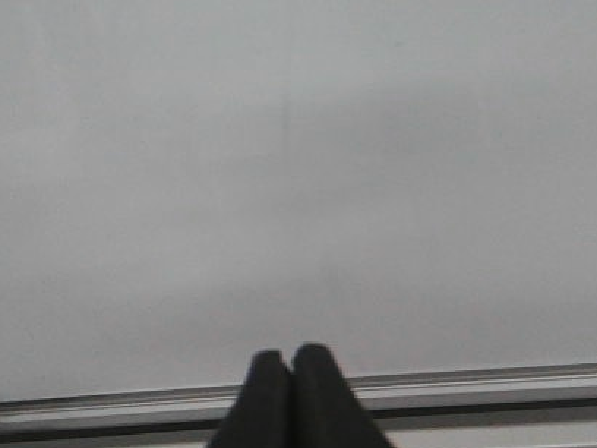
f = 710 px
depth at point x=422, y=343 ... 28.8 centimetres.
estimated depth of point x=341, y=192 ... 24.0 centimetres.
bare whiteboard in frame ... Yes.
